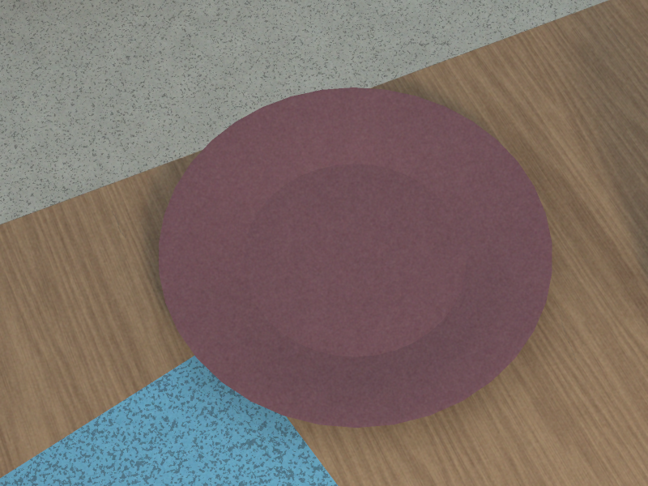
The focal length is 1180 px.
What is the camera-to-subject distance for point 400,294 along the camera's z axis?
776 mm

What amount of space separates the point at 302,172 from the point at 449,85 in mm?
134

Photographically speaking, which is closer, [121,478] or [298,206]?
[121,478]

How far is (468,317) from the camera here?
0.762 m

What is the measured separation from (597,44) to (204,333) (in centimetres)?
37.5

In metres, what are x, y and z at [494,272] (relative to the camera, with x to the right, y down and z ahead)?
(0.112, 0.019, 0.777)

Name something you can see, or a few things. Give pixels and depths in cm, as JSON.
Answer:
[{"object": "plate", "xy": [355, 257], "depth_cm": 79.1}]

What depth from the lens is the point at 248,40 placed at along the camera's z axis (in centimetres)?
211.8

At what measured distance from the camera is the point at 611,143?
0.840 meters

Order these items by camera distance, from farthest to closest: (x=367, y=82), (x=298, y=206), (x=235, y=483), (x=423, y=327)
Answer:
(x=367, y=82)
(x=298, y=206)
(x=423, y=327)
(x=235, y=483)

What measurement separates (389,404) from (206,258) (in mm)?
159

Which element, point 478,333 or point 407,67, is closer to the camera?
point 478,333

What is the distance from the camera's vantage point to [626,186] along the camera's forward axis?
0.822 metres

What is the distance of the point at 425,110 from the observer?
0.834m

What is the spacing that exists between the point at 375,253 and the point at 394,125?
0.328 feet

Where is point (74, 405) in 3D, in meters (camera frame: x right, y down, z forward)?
(-0.157, 0.102, 0.743)

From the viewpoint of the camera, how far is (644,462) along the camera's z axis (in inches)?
28.29

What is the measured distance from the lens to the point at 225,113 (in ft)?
6.679
